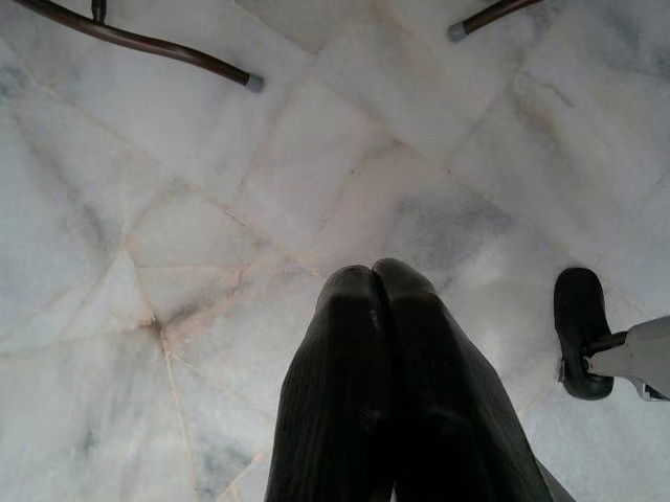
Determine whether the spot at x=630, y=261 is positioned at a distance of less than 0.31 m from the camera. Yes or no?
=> no
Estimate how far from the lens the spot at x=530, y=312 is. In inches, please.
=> 26.0
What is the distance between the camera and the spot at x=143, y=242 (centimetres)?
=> 69.9
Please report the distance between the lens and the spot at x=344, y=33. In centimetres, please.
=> 70.2
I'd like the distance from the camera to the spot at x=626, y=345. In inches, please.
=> 21.1
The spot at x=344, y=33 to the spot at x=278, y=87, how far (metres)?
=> 0.139
